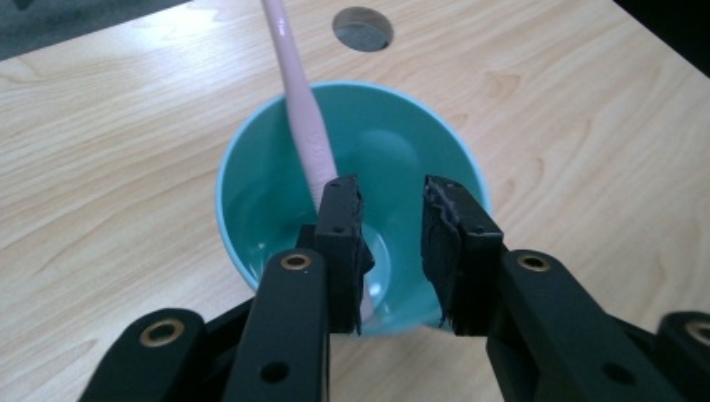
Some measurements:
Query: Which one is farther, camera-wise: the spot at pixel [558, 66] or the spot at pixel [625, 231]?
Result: The spot at pixel [558, 66].
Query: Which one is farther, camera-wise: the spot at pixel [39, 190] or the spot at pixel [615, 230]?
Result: The spot at pixel [615, 230].
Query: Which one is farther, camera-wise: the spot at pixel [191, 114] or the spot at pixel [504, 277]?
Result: The spot at pixel [191, 114].
